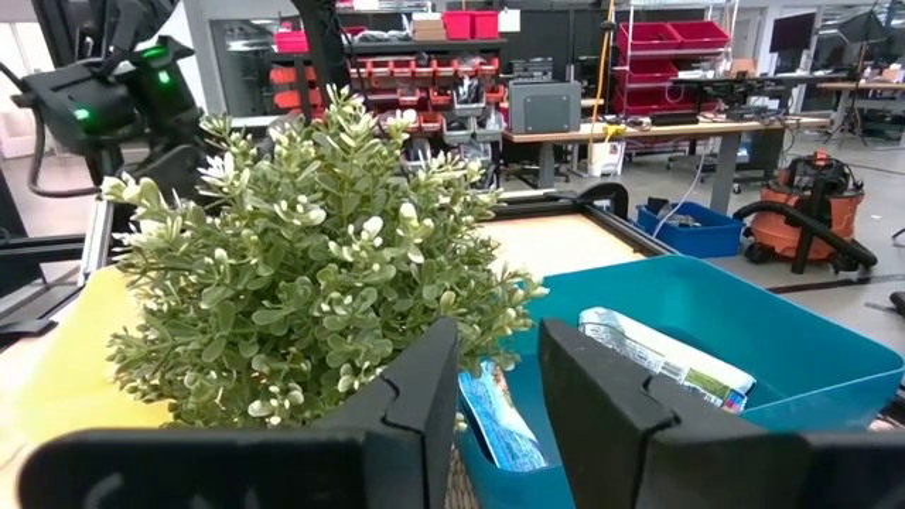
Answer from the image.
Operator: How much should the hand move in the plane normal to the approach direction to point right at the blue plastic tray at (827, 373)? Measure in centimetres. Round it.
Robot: Move 24 cm to the right and 12 cm down.
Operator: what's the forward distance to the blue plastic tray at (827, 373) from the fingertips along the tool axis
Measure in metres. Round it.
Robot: I'd say 0.16 m.
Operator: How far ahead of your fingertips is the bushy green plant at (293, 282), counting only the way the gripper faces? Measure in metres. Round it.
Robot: Estimated 0.05 m.
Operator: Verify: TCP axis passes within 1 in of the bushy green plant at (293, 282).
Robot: No
